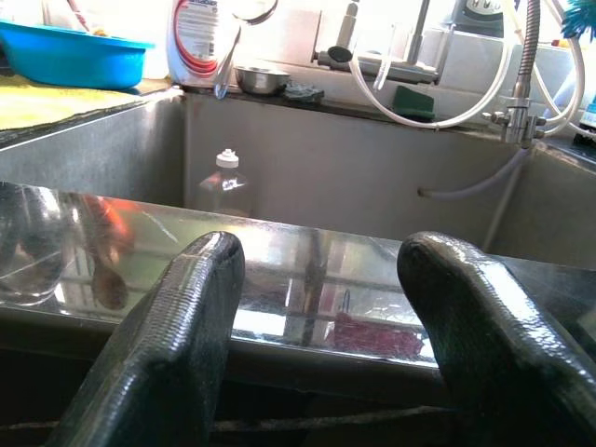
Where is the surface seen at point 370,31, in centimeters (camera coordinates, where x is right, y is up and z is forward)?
(10.4, 28.1, 54.3)

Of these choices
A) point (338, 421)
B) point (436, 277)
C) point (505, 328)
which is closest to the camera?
point (505, 328)

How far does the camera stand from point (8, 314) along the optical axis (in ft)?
0.336

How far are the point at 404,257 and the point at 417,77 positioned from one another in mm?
520

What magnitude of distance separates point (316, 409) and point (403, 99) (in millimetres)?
561

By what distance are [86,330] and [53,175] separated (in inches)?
9.45

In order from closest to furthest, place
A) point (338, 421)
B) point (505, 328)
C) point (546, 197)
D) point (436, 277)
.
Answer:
point (505, 328)
point (436, 277)
point (338, 421)
point (546, 197)

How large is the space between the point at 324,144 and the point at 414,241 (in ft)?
1.638

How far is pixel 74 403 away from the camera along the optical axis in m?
0.055

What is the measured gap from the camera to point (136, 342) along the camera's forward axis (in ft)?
0.191

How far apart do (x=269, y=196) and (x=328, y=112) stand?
0.164 metres

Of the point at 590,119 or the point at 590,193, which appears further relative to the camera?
the point at 590,119

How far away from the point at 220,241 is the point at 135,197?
1.273 ft

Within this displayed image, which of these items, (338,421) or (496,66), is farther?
(496,66)

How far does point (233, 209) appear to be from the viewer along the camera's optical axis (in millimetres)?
526

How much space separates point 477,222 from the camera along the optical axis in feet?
2.007

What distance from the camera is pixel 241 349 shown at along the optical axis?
10.2cm

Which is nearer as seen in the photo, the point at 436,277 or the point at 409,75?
the point at 436,277

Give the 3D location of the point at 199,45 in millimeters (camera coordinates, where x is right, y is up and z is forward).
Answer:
(-140, 253, 527)

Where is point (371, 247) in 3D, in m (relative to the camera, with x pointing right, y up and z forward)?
(0.032, -0.010, 0.165)

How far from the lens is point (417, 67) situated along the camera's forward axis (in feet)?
1.766

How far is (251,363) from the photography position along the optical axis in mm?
102

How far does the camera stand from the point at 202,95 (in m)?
0.555
